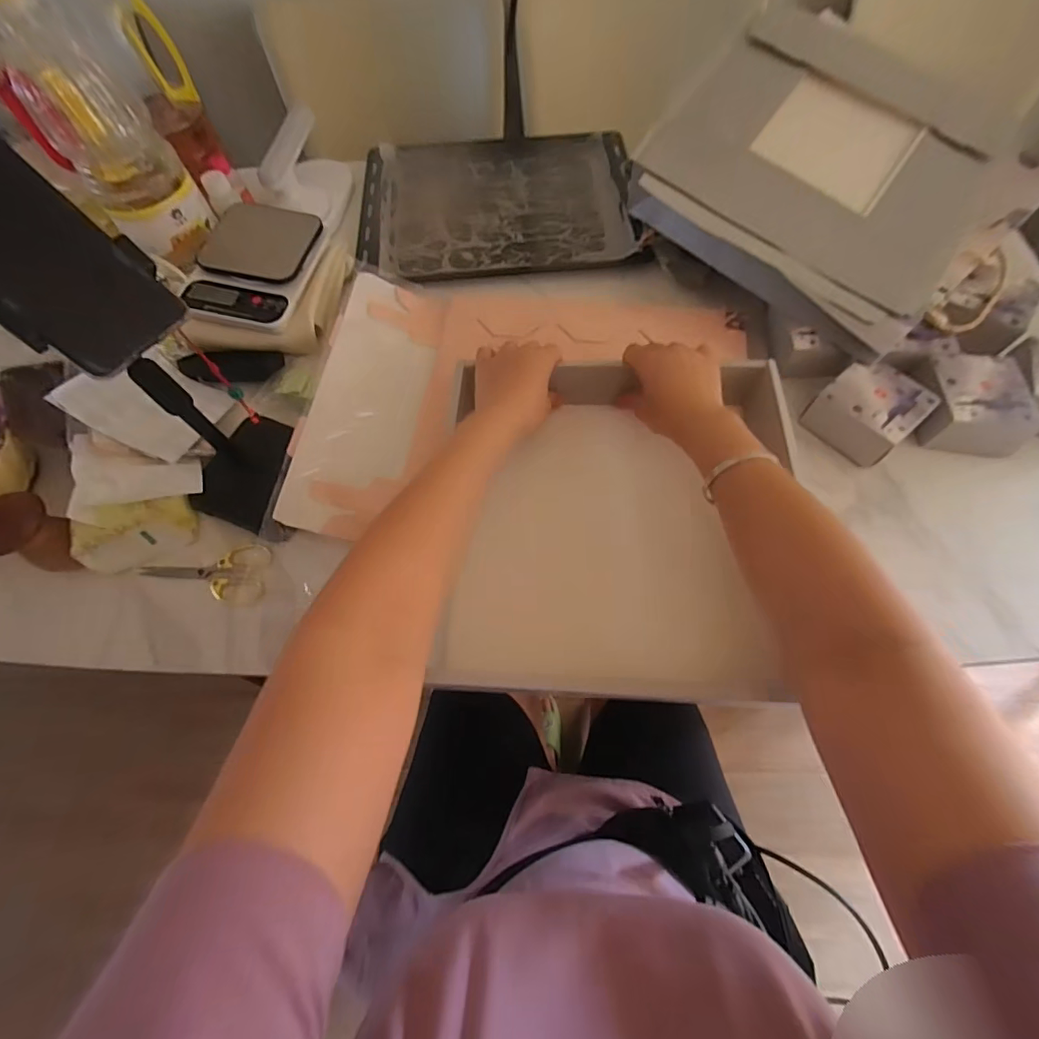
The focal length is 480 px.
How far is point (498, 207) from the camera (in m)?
0.690
